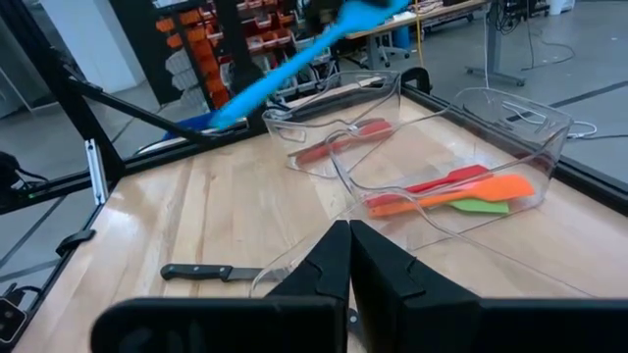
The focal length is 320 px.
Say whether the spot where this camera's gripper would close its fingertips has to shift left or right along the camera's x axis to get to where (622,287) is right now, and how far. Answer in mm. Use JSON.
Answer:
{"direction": "right", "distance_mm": 266}

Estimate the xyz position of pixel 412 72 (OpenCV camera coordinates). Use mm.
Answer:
(246, -269, 795)

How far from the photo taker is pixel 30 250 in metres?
2.087

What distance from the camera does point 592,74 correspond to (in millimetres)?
2425

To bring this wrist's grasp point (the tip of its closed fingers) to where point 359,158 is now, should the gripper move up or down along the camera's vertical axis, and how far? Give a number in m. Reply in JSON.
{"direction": "up", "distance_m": 0.054}

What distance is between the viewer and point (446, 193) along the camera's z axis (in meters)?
0.423

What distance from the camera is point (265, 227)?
1.541 ft

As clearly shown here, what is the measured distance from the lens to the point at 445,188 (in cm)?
43.3

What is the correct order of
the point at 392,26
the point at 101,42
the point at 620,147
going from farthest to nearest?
the point at 101,42
the point at 392,26
the point at 620,147

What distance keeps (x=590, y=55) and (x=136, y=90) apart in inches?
211.01

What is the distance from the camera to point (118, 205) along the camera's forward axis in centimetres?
63.8

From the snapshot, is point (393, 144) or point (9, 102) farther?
point (9, 102)

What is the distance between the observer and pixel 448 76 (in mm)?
3075

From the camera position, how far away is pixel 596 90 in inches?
86.41

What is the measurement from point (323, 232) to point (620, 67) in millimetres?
3211

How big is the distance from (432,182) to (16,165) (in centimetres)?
89.6

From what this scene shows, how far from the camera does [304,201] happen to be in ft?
1.657

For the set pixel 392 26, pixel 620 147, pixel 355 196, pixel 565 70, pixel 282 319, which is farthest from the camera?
pixel 565 70

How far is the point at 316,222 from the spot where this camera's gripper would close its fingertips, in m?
0.348

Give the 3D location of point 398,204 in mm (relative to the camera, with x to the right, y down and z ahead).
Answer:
(114, 36, 431)

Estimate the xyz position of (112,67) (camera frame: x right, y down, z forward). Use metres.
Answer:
(-2.903, -1.584, 4.446)

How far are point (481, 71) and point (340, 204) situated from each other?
10.309ft

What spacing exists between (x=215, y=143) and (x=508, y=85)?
8.851 feet

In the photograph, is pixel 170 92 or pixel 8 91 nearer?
pixel 170 92

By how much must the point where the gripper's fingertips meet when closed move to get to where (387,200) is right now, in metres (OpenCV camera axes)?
(0.089, 0.013, 0.330)

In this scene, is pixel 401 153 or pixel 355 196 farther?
pixel 401 153

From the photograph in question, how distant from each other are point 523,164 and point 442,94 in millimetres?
2552
